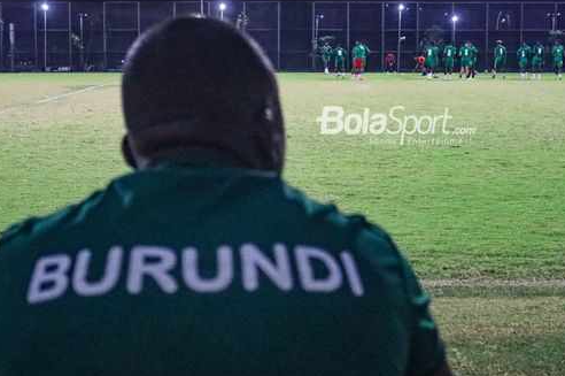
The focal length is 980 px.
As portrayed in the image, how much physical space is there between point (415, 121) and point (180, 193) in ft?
58.0

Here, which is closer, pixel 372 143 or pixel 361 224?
pixel 361 224

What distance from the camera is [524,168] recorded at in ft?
40.5

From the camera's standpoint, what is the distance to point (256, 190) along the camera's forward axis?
4.76ft

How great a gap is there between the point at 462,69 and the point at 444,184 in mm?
41662

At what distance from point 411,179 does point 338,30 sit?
50.6 meters

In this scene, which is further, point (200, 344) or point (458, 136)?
point (458, 136)

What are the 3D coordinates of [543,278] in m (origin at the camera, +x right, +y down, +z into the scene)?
(1.77, 0.61, 6.67)

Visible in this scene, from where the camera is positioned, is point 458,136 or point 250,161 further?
point 458,136

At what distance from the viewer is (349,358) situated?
1.38 meters

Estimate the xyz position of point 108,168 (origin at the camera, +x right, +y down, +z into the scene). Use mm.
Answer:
(-2146, -241, 12136)

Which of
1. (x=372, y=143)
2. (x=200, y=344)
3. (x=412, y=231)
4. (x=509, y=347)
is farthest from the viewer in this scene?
(x=372, y=143)

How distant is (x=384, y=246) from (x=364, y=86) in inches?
1296

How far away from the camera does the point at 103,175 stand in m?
11.6

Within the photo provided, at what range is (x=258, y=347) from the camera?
133cm

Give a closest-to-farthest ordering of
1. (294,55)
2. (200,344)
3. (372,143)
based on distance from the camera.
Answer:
1. (200,344)
2. (372,143)
3. (294,55)

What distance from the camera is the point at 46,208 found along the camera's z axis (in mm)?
9343

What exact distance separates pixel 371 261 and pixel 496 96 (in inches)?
1100

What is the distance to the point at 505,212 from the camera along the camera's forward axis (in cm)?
930

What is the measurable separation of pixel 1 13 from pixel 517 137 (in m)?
49.5

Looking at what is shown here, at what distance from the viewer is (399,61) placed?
197 ft

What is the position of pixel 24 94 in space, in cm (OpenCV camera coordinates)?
(-744, -268, 2833)

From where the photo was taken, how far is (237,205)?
4.66 feet
